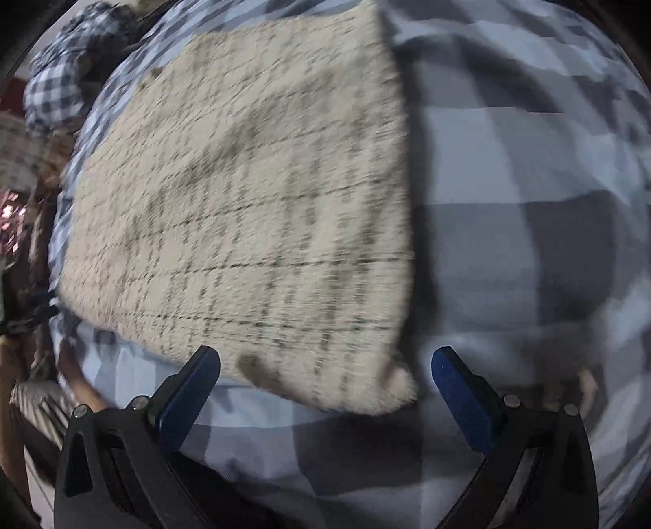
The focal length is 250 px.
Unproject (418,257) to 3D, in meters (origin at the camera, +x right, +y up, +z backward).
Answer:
(0.051, 0.011, -0.131)

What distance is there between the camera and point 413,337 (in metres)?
0.130

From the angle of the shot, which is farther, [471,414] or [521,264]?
[521,264]

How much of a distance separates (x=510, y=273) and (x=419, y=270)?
0.056 m

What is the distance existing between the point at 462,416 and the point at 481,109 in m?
0.182

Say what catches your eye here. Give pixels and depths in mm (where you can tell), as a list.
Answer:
- checked bedcover (529, 228): 108 mm
- checked pillow (61, 81)

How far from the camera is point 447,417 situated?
0.387ft

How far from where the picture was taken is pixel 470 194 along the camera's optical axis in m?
0.121

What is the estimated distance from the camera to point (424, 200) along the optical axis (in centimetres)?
13.1

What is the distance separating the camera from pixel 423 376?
0.126 metres

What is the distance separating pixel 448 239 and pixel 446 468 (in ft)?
0.474

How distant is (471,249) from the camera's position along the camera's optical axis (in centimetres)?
12.1

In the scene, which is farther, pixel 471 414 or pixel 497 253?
pixel 497 253

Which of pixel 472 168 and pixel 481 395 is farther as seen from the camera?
pixel 472 168

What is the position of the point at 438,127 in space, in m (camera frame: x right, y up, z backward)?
(0.072, 0.096, -0.128)

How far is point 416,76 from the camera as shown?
0.133 metres

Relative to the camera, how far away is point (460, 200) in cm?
12.3

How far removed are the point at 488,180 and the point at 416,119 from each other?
61mm
